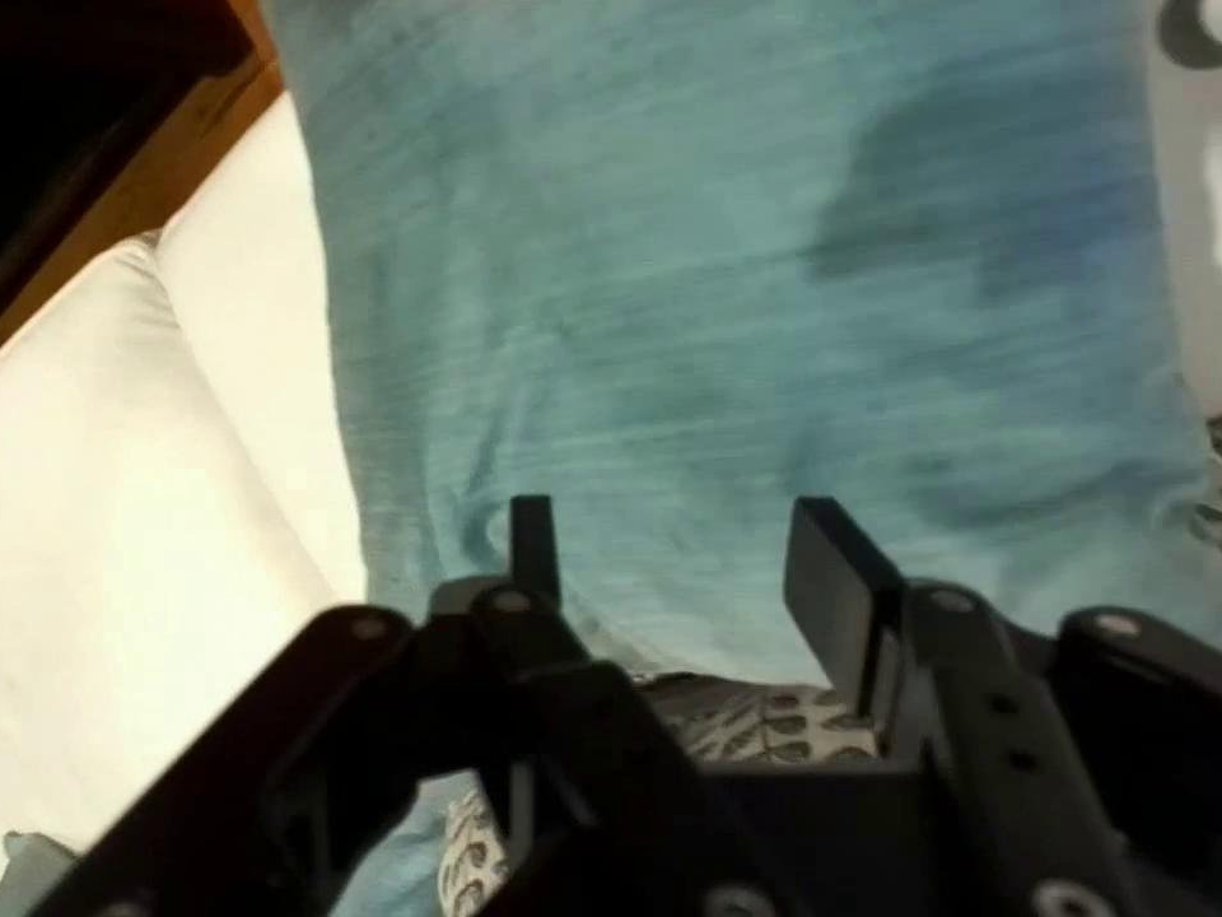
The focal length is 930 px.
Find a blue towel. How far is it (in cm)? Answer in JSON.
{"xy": [693, 317], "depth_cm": 30.2}
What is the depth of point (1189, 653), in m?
0.113
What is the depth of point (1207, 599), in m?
0.278
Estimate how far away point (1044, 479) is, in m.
0.281
